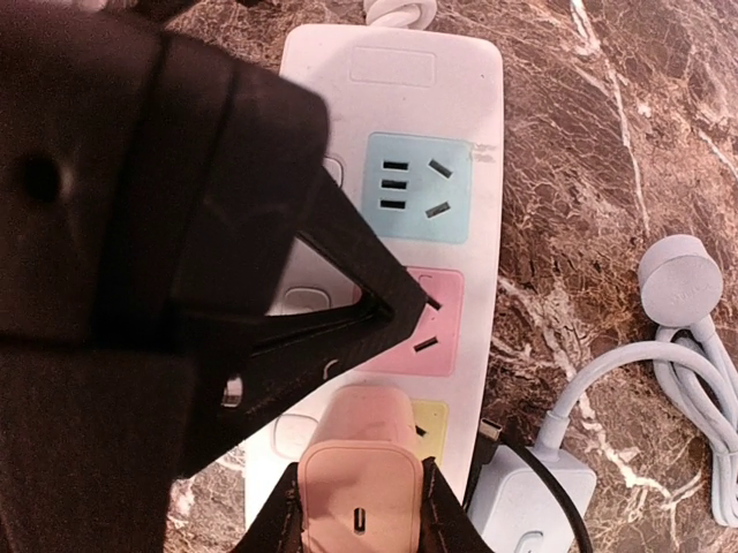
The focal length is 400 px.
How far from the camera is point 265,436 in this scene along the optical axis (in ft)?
0.400

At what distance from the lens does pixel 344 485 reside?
77 millimetres

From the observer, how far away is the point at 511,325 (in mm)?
149

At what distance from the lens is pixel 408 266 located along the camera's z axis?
0.120 metres

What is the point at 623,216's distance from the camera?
147 mm

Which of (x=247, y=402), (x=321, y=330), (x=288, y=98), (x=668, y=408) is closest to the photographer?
(x=288, y=98)

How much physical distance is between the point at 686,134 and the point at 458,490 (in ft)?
0.659

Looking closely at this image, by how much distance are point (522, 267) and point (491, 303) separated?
0.040 meters

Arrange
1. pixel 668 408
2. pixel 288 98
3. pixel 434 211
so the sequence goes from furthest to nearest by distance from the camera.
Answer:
pixel 668 408, pixel 434 211, pixel 288 98

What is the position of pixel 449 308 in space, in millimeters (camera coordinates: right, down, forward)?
(28, 10, 119)

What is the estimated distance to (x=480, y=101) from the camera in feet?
0.388

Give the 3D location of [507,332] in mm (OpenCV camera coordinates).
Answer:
(60, 22, 149)

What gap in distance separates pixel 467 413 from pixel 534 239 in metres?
0.075

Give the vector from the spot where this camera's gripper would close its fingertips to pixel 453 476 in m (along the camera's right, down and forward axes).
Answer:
(0.032, 0.016, 0.026)

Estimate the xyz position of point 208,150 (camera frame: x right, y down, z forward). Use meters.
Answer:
(-0.010, -0.008, 0.023)

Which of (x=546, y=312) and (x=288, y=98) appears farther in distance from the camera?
(x=546, y=312)

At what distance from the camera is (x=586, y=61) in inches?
5.78

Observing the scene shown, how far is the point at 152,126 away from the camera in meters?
0.020

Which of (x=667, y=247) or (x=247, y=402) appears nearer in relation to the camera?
(x=247, y=402)

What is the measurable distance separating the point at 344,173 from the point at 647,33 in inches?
7.49

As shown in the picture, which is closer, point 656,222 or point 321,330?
point 321,330

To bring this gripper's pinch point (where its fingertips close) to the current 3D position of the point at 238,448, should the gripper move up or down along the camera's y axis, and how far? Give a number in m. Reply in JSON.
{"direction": "down", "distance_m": 0.021}

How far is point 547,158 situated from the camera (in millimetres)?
148

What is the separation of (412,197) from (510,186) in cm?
5.5

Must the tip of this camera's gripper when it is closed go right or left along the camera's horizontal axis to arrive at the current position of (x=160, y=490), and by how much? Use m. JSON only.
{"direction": "left", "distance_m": 0.017}

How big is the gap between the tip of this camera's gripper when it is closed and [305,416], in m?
0.034
